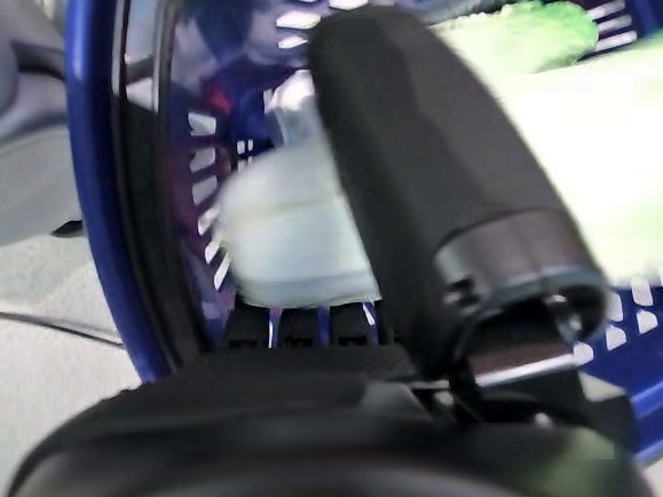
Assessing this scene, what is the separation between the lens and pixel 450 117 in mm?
61

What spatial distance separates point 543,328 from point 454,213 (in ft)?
0.075

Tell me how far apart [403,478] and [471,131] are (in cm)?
5.4

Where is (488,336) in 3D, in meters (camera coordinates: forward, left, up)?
(0.055, -0.025, -0.014)

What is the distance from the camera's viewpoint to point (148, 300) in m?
0.129

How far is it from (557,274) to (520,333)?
0.037ft

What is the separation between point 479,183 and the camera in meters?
0.055

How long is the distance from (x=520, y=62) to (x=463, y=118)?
250 mm

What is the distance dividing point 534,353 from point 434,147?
37mm

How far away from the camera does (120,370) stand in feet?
1.569

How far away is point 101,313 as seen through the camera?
0.463 metres

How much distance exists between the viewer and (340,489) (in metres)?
0.044

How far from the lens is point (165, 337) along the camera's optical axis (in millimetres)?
133

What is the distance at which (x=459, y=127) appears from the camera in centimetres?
6.0

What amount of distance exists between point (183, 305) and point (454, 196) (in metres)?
0.112

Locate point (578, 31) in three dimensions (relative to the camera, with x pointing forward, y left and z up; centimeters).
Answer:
(26.3, -18.8, 16.6)

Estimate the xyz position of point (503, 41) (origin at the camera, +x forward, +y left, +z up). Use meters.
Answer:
(0.254, -0.125, 0.151)

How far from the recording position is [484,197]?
0.054 metres
